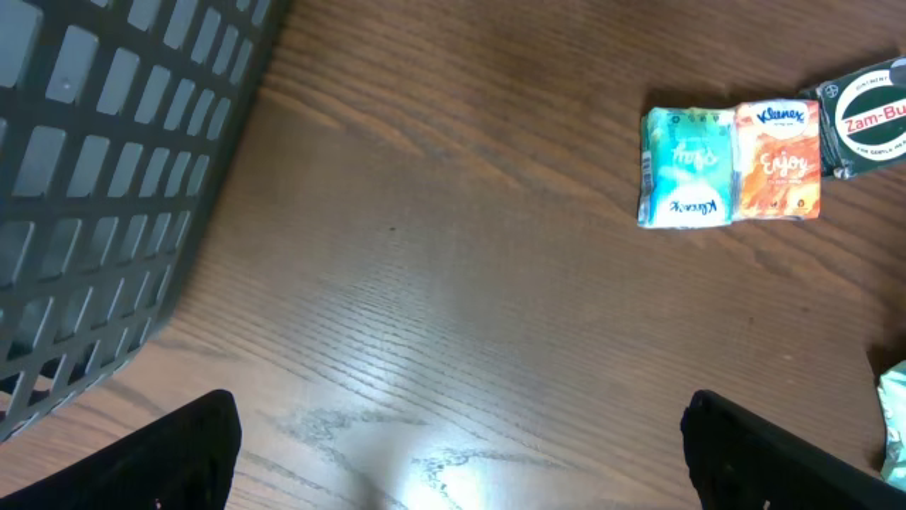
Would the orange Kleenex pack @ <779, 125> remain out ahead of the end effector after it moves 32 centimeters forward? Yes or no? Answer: No
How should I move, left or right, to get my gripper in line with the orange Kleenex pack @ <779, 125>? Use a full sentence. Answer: In this image, the orange Kleenex pack @ <779, 125> sits on the gripper's right.
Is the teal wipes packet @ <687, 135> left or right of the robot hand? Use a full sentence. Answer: With respect to the fingers, the teal wipes packet @ <687, 135> is located on the right.
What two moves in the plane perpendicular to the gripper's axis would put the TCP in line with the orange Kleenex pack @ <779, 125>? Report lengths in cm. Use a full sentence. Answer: The alignment correction needed for the orange Kleenex pack @ <779, 125> in the gripper's frame is 19.9 centimeters to the right and 2.1 centimeters up.
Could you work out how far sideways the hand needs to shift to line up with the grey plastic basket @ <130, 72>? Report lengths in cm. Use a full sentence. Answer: Centering the tool tip on the grey plastic basket @ <130, 72> calls for a sideways translation of 13.1 centimeters to the left.
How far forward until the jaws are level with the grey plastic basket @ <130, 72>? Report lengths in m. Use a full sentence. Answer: Along the tool axis, the grey plastic basket @ <130, 72> sits beyond the tool tip by 0.126 meters.
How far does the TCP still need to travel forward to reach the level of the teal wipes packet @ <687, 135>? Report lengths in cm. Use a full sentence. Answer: The along-axis distance from the fingertips to the teal wipes packet @ <687, 135> works out to 21.5 centimeters.
